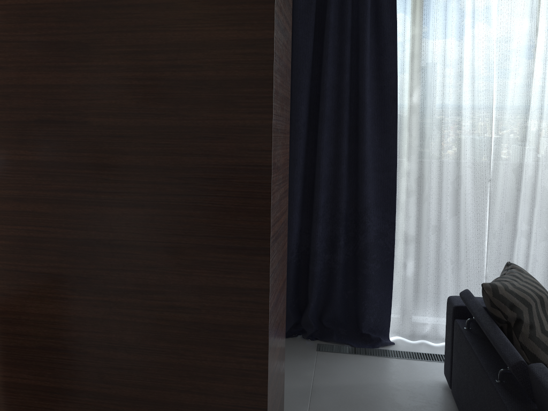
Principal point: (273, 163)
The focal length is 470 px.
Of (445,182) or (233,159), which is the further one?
(445,182)

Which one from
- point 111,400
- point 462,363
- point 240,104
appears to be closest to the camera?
point 240,104

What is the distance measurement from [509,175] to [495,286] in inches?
47.6

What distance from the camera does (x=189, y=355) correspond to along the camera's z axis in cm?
166

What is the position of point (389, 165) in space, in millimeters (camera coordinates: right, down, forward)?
(765, 15, 3123)

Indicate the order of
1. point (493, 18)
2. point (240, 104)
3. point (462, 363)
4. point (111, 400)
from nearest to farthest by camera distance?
point (240, 104) < point (111, 400) < point (462, 363) < point (493, 18)

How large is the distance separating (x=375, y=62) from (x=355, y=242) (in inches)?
47.9

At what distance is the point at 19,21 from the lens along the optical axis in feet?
5.54

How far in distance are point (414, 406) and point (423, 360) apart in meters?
0.54

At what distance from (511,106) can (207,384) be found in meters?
2.55

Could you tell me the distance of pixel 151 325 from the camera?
1.67 m

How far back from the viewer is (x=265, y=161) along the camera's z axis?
5.18 feet

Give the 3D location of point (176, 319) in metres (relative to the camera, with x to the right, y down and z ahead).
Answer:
(-0.34, 0.55, 1.66)

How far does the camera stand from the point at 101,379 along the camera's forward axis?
1716 millimetres

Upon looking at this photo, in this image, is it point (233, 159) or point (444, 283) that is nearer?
point (233, 159)

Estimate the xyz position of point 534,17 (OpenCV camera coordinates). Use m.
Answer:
(1.62, -0.91, 2.94)

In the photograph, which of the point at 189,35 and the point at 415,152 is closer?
the point at 189,35

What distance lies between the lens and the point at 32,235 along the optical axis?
173 centimetres

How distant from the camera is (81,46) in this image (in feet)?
5.44

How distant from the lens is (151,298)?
1668mm

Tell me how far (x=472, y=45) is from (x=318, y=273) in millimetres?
1792

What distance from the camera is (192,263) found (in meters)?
1.64

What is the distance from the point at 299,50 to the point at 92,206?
188 cm
